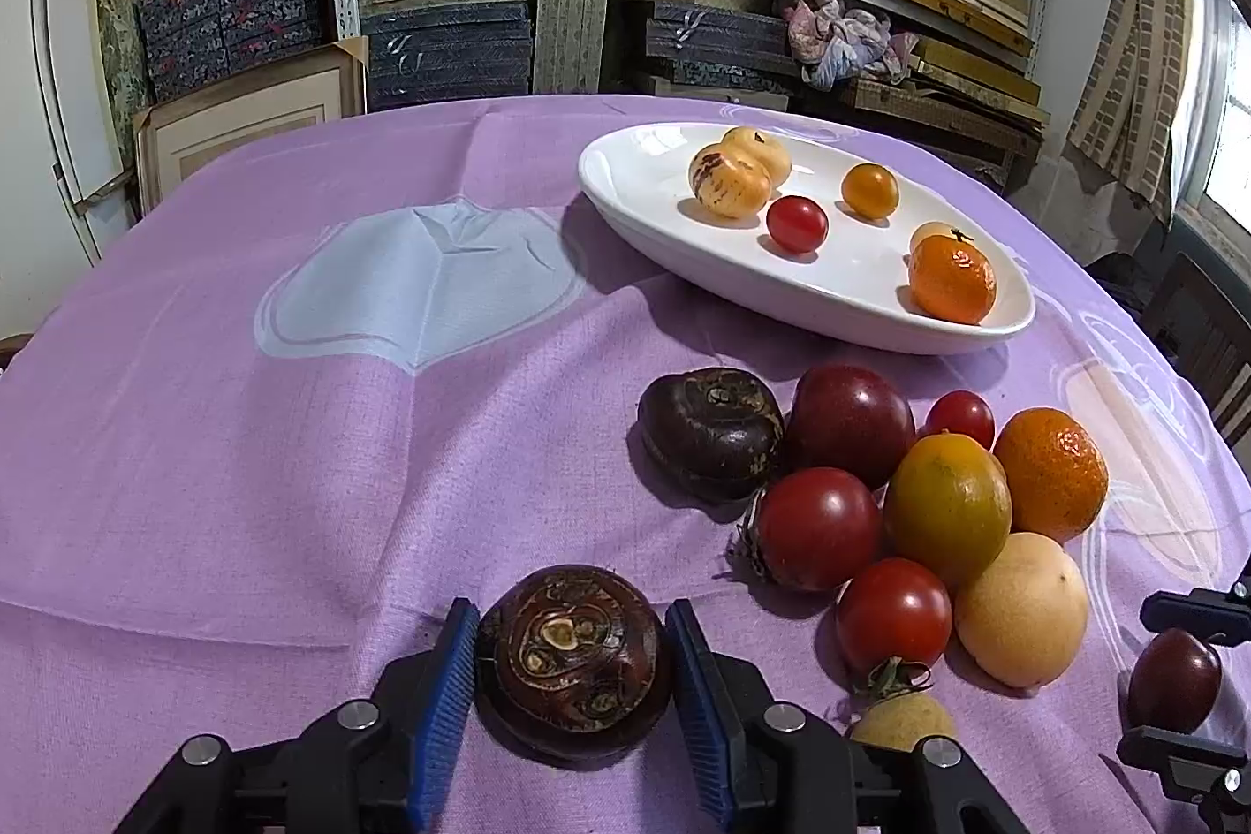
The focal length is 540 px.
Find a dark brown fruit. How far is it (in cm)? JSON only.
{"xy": [572, 648], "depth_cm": 10.3}
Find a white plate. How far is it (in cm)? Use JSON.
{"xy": [847, 302], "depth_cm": 16.1}
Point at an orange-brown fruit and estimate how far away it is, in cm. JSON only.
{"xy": [1039, 442], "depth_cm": 12.8}
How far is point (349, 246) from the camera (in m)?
0.262
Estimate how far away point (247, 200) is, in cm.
33.9
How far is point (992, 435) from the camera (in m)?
0.149
